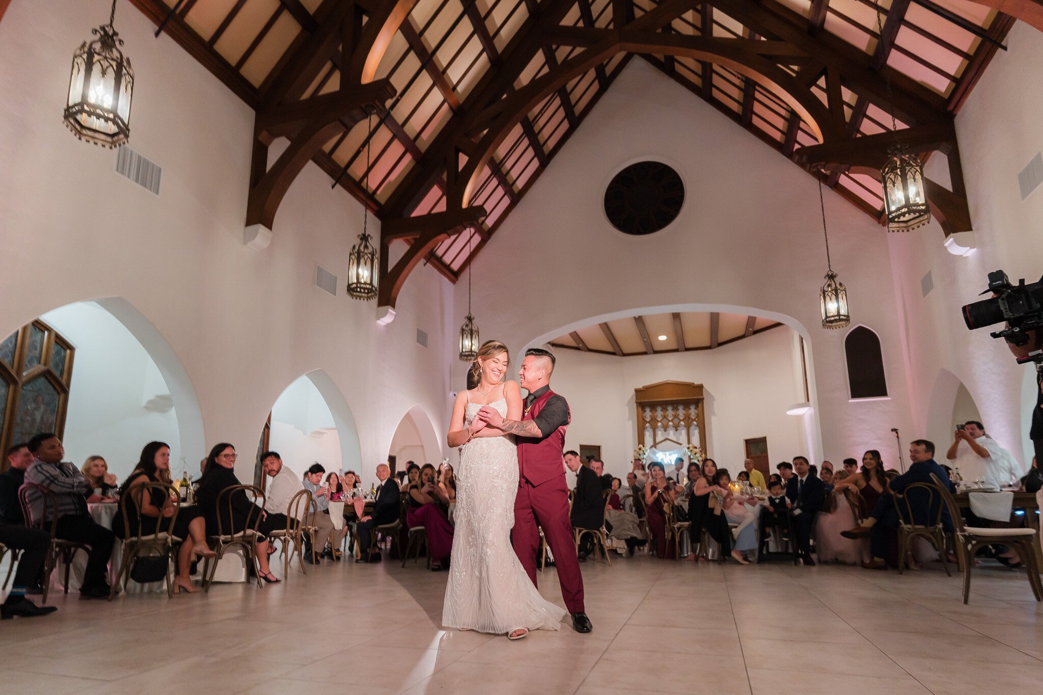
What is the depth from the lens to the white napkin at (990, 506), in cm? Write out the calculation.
Opposite edges: (970, 506), (1012, 506)
Actual span across the line of sight ~ 32.2 cm
Apparent span = 1012 - 970 = 42 px
Focal length ~ 650 px
Depth = focal length * actual span / apparent span = 650 * 32.2 / 42 = 498.3 cm
